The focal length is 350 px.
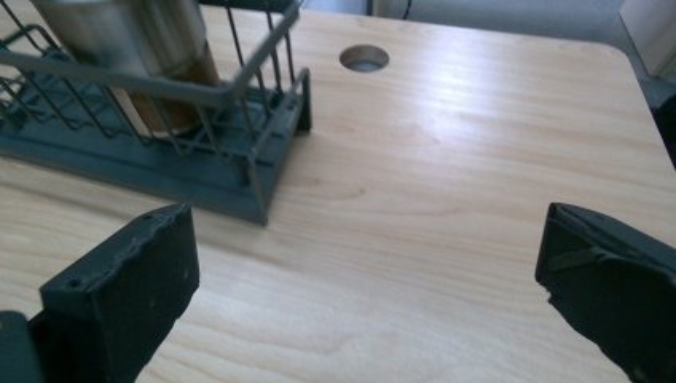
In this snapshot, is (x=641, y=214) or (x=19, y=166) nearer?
(x=641, y=214)

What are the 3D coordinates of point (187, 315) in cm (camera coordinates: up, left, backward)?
(-6.9, 8.3, -19.2)

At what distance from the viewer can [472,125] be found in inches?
11.13

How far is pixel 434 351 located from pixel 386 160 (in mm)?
135

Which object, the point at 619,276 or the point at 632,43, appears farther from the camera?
the point at 632,43

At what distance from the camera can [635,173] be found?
0.249m

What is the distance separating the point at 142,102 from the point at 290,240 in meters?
0.115

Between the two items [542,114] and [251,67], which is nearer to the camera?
[251,67]

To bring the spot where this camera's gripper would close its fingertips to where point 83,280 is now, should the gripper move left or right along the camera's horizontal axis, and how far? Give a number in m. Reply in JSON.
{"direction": "left", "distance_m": 0.049}

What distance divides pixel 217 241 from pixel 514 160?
0.219 meters

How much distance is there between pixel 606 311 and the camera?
6.6 cm

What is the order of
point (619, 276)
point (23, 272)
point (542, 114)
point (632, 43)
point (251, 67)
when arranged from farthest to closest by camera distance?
1. point (632, 43)
2. point (542, 114)
3. point (23, 272)
4. point (251, 67)
5. point (619, 276)

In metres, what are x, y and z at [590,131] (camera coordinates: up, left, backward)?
(0.048, -0.203, -0.276)

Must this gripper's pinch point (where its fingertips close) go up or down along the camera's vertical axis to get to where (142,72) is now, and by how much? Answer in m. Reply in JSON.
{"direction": "up", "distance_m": 0.066}

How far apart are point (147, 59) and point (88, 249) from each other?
129 mm

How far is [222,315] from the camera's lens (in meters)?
0.193

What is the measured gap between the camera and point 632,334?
2.43 inches

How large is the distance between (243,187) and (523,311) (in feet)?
0.593

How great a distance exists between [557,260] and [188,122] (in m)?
0.199

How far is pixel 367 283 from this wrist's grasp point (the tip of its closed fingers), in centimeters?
10.2

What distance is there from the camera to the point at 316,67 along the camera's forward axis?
1.102 feet

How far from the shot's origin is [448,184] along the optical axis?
246 mm

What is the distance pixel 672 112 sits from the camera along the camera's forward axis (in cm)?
111.1

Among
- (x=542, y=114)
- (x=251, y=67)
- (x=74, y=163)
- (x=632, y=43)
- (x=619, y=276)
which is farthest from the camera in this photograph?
(x=632, y=43)

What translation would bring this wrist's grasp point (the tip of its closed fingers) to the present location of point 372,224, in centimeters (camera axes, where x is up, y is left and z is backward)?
(-1.5, -1.4, -11.4)

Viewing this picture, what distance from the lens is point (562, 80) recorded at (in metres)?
0.317

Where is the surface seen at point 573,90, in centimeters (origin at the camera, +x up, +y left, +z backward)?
(9.0, -21.1, -30.8)
